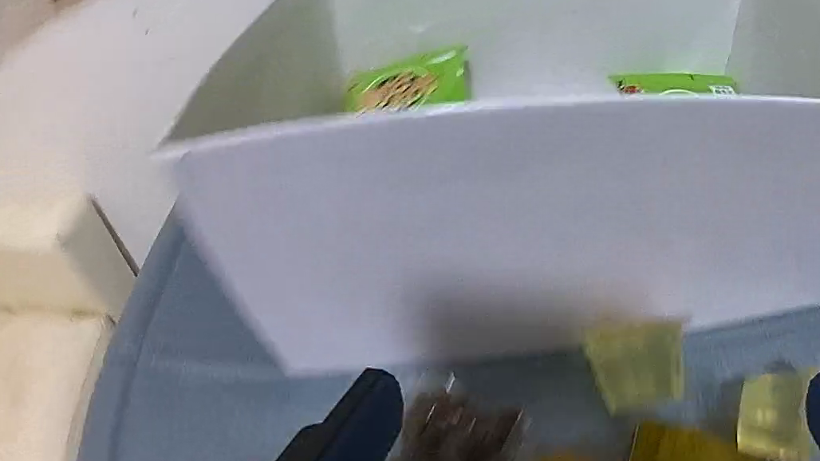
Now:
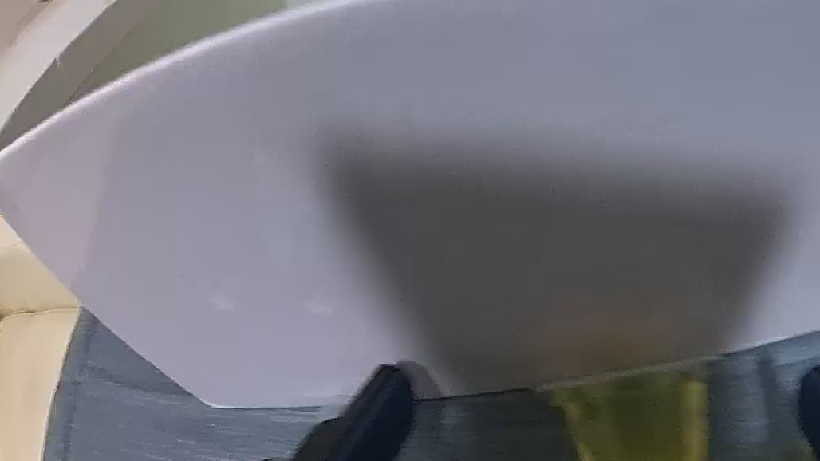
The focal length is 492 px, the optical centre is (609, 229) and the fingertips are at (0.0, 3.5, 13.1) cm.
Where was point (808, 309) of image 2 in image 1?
[751, 299]
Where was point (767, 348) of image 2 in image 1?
[722, 325]
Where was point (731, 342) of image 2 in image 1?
[696, 318]
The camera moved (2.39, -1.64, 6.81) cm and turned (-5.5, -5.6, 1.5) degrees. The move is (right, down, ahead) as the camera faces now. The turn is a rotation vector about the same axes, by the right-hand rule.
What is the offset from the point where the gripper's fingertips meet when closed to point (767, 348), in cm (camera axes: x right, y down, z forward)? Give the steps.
In image 1: (722, 325)
Lens distortion: small
Corrected for the turn = (722, 325) rotated by (5.5, 5.6, -1.5) degrees = (774, 275)
Disparity in y = 275 - 348 = -73 px
Pixels from centre = 275 - 229 = 46 px
Depth = (focal length * move down - pixels from centre * move ahead) / disparity = (492 * (-1.64) - 46 * 6.81) / (-73) = (-806.88 - 313.26) / (-73) = -1120.14 / (-73) = 15.3 cm
Right of the camera: about 5.2 cm
Down from the camera: about 3.9 cm
Offset = (right, down, depth) - fingertips = (5.2, 3.9, 15.3) - (0.0, 3.5, 13.1) = (5.2, 0.4, 2.2) cm
Between the fingers? no
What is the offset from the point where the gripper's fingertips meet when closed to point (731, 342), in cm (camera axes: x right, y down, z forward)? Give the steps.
In image 1: (696, 318)
Lens distortion: small
Corrected for the turn = (696, 318) rotated by (5.5, 5.6, -1.5) degrees = (747, 268)
Disparity in y = 268 - 342 = -74 px
Pixels from centre = 268 - 229 = 39 px
Depth = (focal length * move down - pixels from centre * move ahead) / disparity = (492 * (-1.64) - 39 * 6.81) / (-74) = (-806.88 - 265.59) / (-74) = -1072.47 / (-74) = 14.5 cm
Right of the camera: about 3.7 cm
Down from the camera: about 3.5 cm
Offset = (right, down, depth) - fingertips = (3.7, 3.5, 14.5) - (0.0, 3.5, 13.1) = (3.7, 0.0, 1.4) cm
Between the fingers? maybe
